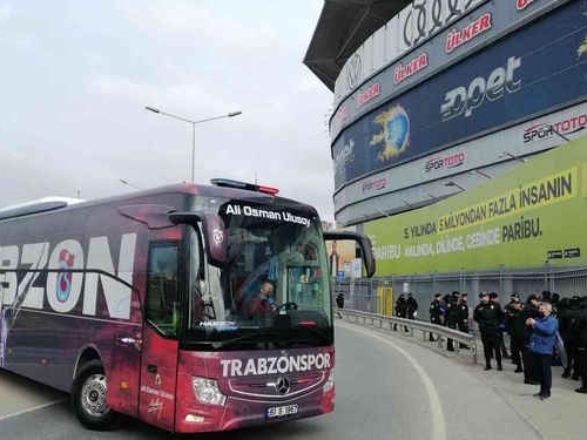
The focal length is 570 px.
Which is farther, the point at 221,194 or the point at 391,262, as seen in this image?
the point at 391,262

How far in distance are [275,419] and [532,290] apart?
12716 millimetres

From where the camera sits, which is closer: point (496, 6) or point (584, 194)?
point (584, 194)

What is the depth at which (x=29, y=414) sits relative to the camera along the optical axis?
7925mm

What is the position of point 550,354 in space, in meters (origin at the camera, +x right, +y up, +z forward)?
(4.16, -2.19, 9.18)

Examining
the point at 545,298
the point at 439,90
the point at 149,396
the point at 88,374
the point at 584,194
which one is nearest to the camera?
the point at 149,396

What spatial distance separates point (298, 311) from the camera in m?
6.39

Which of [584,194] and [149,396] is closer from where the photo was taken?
[149,396]

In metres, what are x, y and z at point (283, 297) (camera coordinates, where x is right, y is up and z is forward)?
(-0.11, -0.86, 6.28)

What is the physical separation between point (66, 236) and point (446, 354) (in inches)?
427

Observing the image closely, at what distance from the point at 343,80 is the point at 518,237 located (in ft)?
140

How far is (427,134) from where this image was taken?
4251 centimetres

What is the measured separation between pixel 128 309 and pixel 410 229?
26771 millimetres

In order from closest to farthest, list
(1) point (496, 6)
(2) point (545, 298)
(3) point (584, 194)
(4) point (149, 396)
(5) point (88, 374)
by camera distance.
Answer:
1. (4) point (149, 396)
2. (5) point (88, 374)
3. (2) point (545, 298)
4. (3) point (584, 194)
5. (1) point (496, 6)

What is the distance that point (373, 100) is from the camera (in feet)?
165

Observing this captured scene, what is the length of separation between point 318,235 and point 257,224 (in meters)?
1.02

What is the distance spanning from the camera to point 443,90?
133 feet

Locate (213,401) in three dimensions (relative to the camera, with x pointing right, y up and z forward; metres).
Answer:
(-0.79, -1.79, 5.60)

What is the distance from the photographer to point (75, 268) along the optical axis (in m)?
7.93

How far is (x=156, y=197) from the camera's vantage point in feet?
21.6

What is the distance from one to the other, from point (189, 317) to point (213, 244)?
1.03 m

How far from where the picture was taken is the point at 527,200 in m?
18.5

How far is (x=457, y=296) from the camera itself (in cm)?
1866
